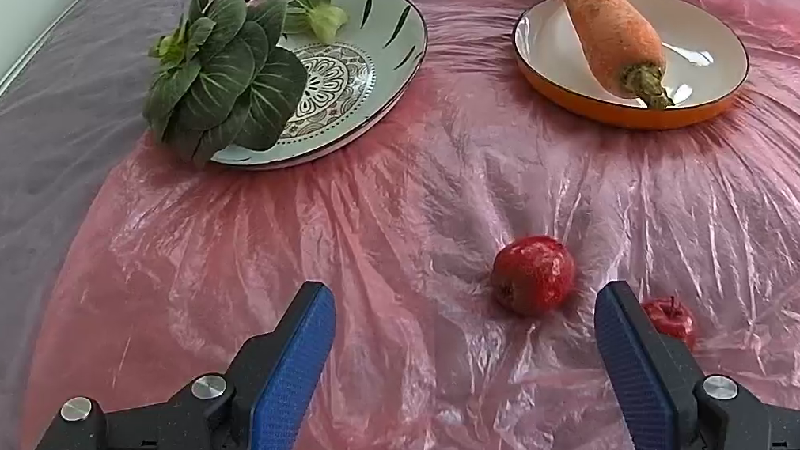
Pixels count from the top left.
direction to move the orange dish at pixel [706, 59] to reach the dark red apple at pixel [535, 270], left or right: left
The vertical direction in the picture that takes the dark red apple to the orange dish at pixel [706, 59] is up.
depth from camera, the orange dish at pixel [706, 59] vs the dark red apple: farther
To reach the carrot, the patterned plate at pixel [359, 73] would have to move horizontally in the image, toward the right.
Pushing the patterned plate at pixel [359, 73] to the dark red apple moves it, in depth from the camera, closer
